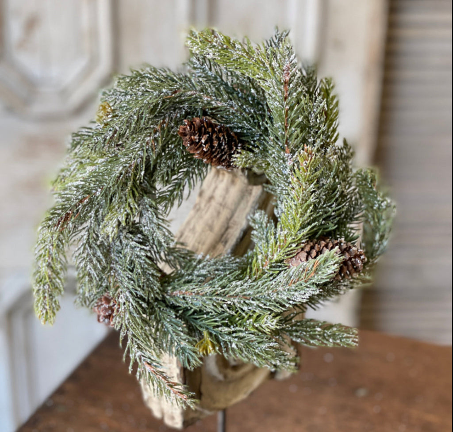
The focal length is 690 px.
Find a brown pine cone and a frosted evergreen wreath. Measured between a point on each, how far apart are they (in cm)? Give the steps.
Brown pine cone: pixel (328, 245), depth ≈ 49.5 cm
Frosted evergreen wreath: pixel (158, 176), depth ≈ 52.6 cm
Difference across the image ≈ 13.4 cm
Depth difference = 52.6 - 49.5 = 3.1 cm
Total distance = sqrt(difference across the image^2 + depth difference^2) = sqrt(13.4^2 + 3.1^2) = 13.8 cm
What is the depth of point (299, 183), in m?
0.49
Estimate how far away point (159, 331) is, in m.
0.53
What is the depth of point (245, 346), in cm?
50.2
